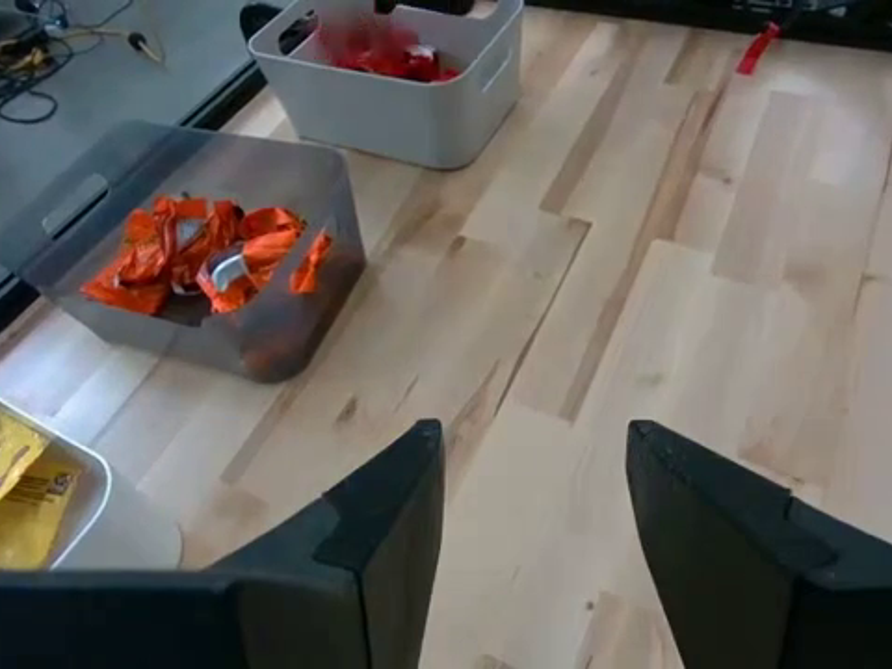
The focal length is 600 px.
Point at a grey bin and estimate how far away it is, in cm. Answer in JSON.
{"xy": [149, 160], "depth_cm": 44.0}
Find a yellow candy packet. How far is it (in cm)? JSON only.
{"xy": [17, 530], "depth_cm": 32.2}
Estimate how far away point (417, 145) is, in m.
0.466
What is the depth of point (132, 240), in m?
0.434
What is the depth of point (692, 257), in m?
0.404
